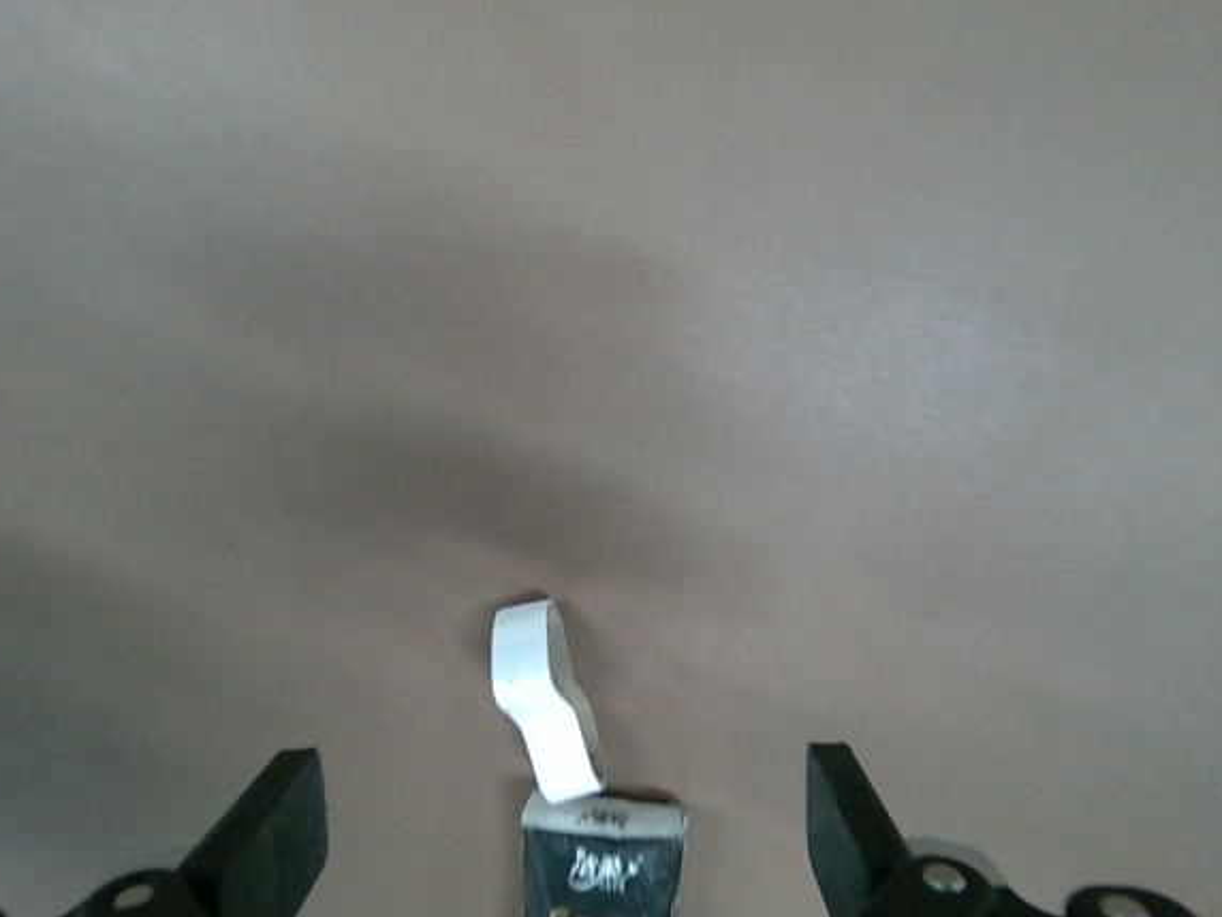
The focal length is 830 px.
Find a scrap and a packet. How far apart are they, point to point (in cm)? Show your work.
Scrap: pixel (541, 697), depth ≈ 25.1 cm
Packet: pixel (601, 886), depth ≈ 26.2 cm
Offset in the image plane ≈ 6.6 cm
Depth offset = 26.2 - 25.1 = 1.1 cm
Total distance = √(offset in the image plane² + depth offset²) = √(6.6² + 1.1²) = 6.7 cm
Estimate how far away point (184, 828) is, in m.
0.291
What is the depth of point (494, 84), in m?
0.244
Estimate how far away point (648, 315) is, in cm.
25.6
